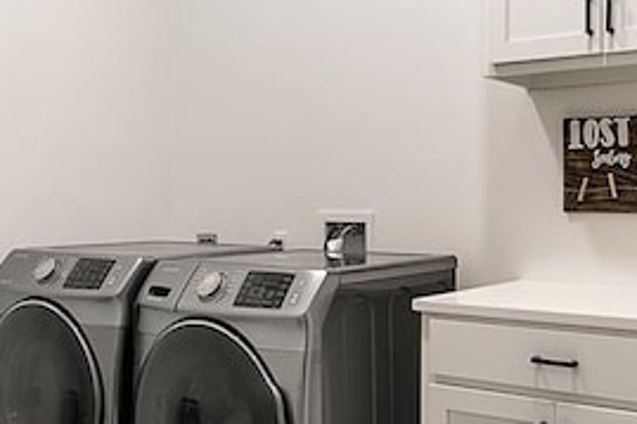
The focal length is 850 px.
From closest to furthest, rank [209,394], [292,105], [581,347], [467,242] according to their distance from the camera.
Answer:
[581,347] → [209,394] → [467,242] → [292,105]

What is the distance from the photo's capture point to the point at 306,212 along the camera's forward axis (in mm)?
3200

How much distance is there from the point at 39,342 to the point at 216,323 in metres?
0.73

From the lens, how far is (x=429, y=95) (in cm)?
283

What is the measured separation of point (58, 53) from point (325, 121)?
3.33 feet

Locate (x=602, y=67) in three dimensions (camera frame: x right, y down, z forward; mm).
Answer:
(749, -382, 2150)

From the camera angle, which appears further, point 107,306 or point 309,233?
point 309,233

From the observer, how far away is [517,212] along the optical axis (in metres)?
2.60

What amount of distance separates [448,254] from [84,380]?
3.81ft

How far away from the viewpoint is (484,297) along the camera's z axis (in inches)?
86.4

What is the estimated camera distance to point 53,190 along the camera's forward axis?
3289 millimetres

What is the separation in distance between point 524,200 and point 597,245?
0.28 meters

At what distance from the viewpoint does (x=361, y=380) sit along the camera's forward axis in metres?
2.27

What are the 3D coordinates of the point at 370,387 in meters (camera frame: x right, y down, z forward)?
(0.15, 0.47, 2.30)

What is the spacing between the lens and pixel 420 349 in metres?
2.40

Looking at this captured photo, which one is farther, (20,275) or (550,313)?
(20,275)

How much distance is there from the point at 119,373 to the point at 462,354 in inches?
40.4

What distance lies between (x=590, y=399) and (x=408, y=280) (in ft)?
2.33

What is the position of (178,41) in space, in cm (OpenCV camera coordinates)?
(-56, -71, 366)

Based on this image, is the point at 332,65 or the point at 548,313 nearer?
the point at 548,313

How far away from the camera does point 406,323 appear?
8.00 ft

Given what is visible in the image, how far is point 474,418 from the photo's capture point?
6.78 ft

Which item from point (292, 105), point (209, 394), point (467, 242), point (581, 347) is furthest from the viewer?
point (292, 105)
